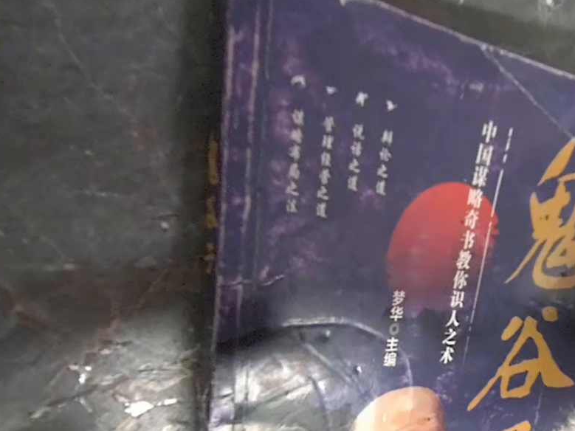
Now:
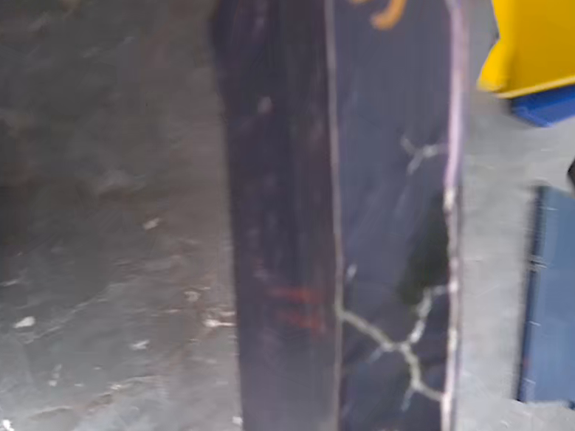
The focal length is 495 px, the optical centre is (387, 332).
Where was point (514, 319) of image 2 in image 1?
out of view
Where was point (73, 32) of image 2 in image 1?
out of view
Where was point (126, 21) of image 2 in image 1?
out of view
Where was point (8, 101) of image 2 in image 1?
out of view
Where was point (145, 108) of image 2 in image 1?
out of view
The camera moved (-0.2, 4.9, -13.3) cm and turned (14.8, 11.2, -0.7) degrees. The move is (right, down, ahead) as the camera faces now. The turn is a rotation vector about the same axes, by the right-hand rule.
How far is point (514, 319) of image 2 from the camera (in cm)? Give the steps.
Same point in image 1: out of view, so can't triangulate
Depth by eye ≈ 44.0 cm
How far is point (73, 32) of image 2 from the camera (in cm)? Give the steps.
Same point in image 1: out of view, so can't triangulate
Depth by eye ≈ 18.1 cm
